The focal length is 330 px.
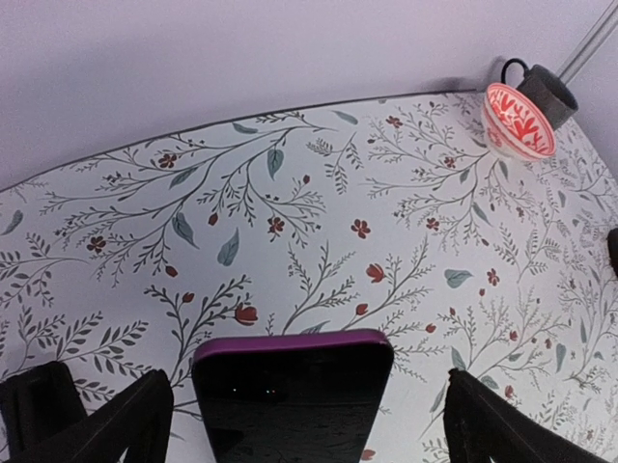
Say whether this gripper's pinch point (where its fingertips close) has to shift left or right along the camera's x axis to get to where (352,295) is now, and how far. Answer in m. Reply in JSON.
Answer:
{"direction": "right", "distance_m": 0.035}

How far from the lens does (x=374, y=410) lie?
11.7 cm

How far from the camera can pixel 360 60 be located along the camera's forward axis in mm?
309

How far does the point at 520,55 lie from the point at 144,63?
0.531 metres

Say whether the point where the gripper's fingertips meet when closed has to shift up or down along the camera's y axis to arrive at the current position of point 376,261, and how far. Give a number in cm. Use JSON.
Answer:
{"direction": "up", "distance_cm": 2.4}

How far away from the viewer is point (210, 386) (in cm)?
9.9

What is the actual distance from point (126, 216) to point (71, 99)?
0.105 metres

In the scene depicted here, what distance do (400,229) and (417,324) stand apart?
0.084m

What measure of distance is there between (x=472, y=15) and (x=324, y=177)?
270mm

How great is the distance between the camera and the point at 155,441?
0.258ft

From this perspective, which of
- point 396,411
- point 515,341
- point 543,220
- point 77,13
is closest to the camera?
point 77,13

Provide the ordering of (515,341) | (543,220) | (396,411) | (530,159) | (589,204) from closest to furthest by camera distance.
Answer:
1. (396,411)
2. (515,341)
3. (530,159)
4. (543,220)
5. (589,204)

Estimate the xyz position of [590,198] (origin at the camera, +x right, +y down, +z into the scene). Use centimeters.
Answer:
(45.5, -4.6, 39.0)

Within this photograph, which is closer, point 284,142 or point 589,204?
point 284,142

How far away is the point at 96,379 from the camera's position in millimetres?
176

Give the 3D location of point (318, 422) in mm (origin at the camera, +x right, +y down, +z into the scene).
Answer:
(5, 78, 115)

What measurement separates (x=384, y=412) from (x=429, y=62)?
0.378m

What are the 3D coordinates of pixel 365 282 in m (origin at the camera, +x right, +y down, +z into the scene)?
(0.046, 0.043, 0.251)

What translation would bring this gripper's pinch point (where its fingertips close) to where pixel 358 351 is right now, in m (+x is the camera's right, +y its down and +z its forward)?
(0.017, -0.011, 0.009)

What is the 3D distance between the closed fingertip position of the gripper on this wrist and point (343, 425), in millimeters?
42

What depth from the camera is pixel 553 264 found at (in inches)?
12.06

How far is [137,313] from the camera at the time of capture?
0.204m

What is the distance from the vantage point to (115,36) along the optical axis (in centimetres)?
17.6

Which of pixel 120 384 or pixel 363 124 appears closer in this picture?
pixel 120 384

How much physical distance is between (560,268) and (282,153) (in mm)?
341

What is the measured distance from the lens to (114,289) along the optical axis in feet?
0.678
